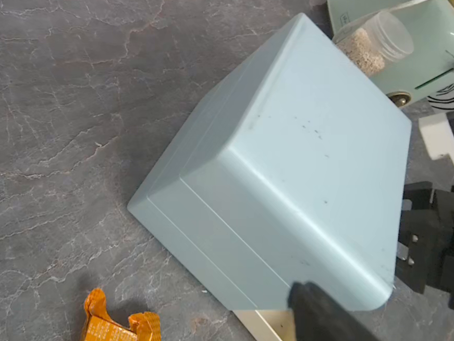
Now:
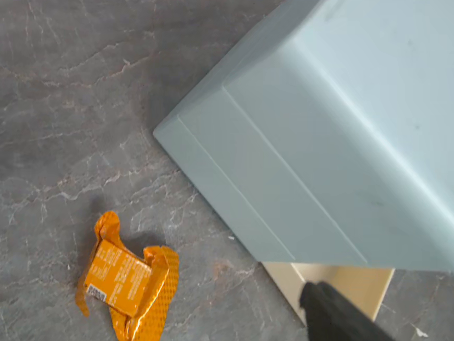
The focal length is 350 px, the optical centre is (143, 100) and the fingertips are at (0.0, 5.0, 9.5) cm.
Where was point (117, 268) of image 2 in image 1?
[107, 340]
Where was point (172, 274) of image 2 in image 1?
[156, 337]
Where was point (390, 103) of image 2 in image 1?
[305, 187]
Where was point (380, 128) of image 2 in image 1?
[300, 207]
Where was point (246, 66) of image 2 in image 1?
[196, 163]
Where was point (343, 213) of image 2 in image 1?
[284, 270]
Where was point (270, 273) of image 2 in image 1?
[241, 320]
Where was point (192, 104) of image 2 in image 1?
[157, 187]
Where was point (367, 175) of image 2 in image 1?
[295, 242]
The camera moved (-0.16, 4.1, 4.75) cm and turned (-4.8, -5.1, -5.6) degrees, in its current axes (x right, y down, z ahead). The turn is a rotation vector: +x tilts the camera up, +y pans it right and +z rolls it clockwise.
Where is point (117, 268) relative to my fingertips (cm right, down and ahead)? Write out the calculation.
Match in image 1: (107, 340)
Lens distortion: small, but non-square pixels can throw off triangulation
Estimated depth ≈ 23.5 cm
Right of the camera ≈ -1.7 cm
Down from the camera ≈ 10.6 cm
Offset = (right, down, depth) − fingertips = (-1.7, 10.6, 23.5) − (0.0, 5.0, 9.5) = (-1.7, 5.6, 14.0) cm
Would the fingertips close on that exact spot? no
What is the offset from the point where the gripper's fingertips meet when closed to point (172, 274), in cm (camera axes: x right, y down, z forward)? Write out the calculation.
Match in image 1: (156, 337)
Lens distortion: small, but non-square pixels can throw off triangulation
Estimated depth ≈ 25.2 cm
Right of the camera ≈ 2.1 cm
Down from the camera ≈ 11.8 cm
Offset = (right, down, depth) − fingertips = (2.1, 11.8, 25.2) − (0.0, 5.0, 9.5) = (2.1, 6.8, 15.7) cm
Would the fingertips close on that exact spot? no
